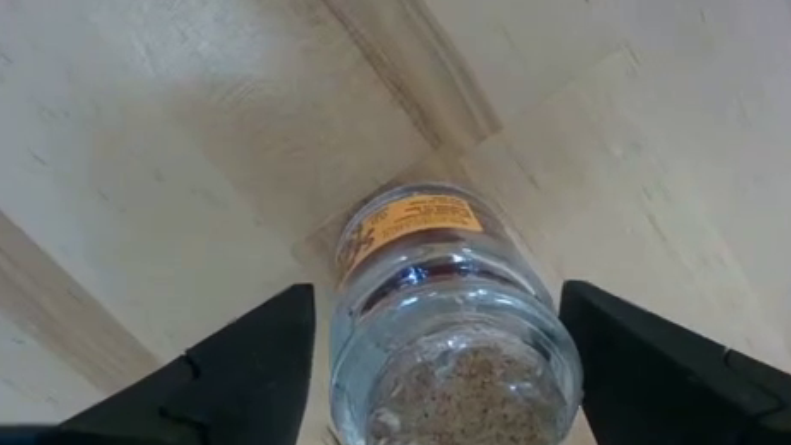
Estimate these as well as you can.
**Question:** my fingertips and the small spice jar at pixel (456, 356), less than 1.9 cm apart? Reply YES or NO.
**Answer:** NO

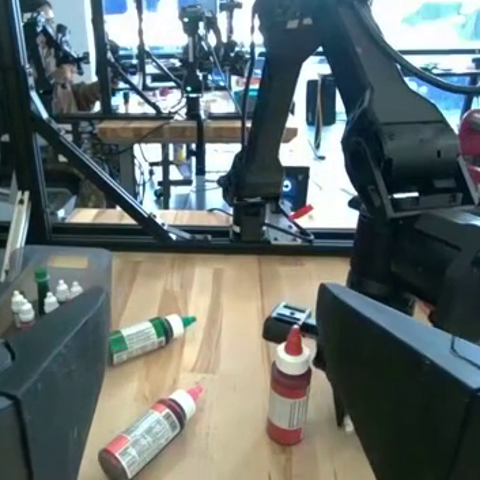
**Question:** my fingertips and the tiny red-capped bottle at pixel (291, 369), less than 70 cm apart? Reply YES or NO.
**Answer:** YES

